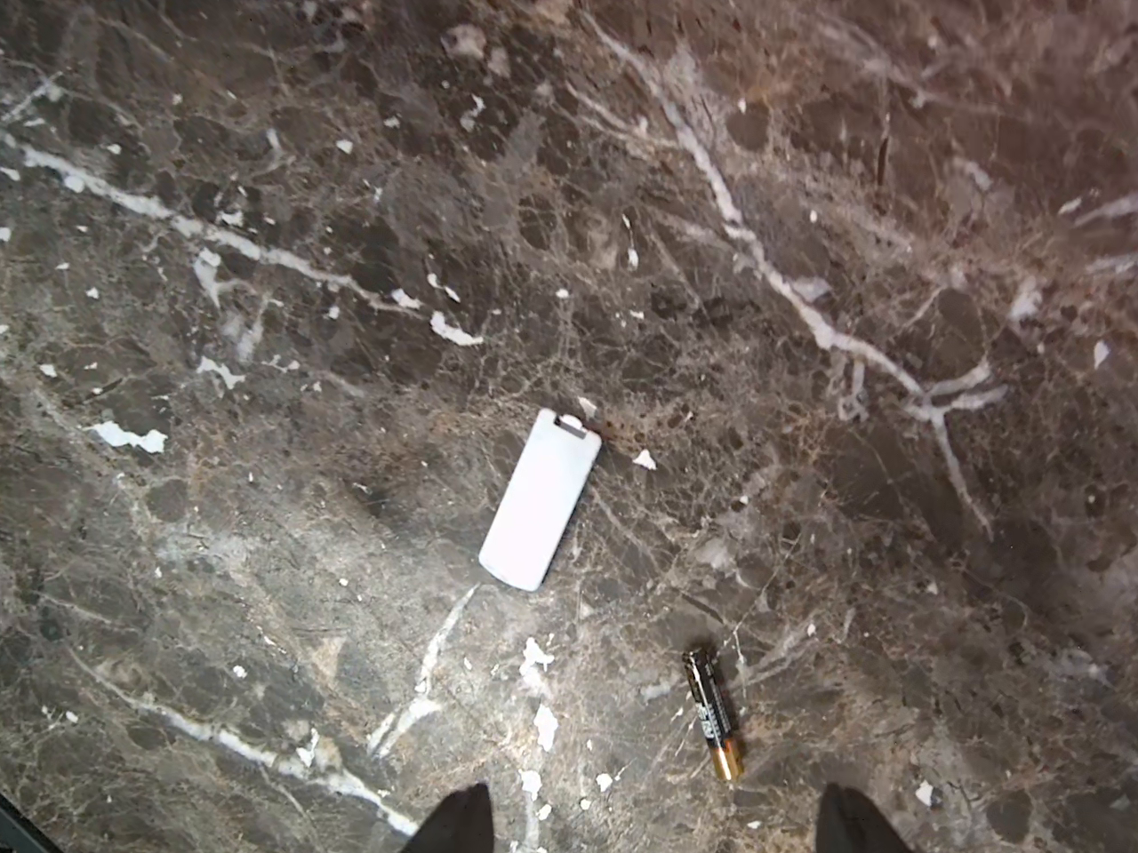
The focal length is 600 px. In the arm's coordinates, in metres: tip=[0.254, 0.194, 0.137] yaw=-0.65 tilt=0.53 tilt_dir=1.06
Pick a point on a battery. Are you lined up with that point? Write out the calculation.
Battery: pixel (718, 724)
Where the gripper would land: (670, 649)
Gap right in the picture: about 0.017 m
Gap up in the picture: about -0.022 m
Picture right, in the arm's axes = (cos(yaw), sin(yaw)) = (cos(-0.65), sin(-0.65)) = (0.796, -0.605)
Picture up, in the arm's axes = (-sin(yaw), cos(yaw)) = (0.605, 0.796)
Move = gap right * picture right + gap up * picture up = 0.017 * (0.796, -0.605) + (-0.022) * (0.605, 0.796) = (0.000, -0.028) m
Target = tip + move = (0.254, 0.194) + (0.000, -0.028) = (0.254, 0.166) m
Distance to move = sqrt(0.000^2 + (-0.028)^2) = 0.028 m
Lined up (within 0.02 m)? 0.028 >= 0.02, so no
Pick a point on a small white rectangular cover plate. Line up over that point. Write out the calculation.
Small white rectangular cover plate: pixel (558, 454)
Where the gripper would land: (670, 649)
Gap right in the picture: about -0.039 m
Gap up in the picture: about 0.066 m
Picture right, in the arm's axes = (cos(yaw), sin(yaw)) = (cos(-0.65), sin(-0.65)) = (0.796, -0.605)
Picture up, in the arm's axes = (-sin(yaw), cos(yaw)) = (0.605, 0.796)
Move = gap right * picture right + gap up * picture up = -0.039 * (0.796, -0.605) + 0.066 * (0.605, 0.796) = (0.009, 0.076) m
Target = tip + move = (0.254, 0.194) + (0.009, 0.076) = (0.263, 0.270) m
Distance to move = sqrt(0.009^2 + 0.076^2) = 0.077 m
Lined up already (within 0.02 m)? 0.077 >= 0.02, so no
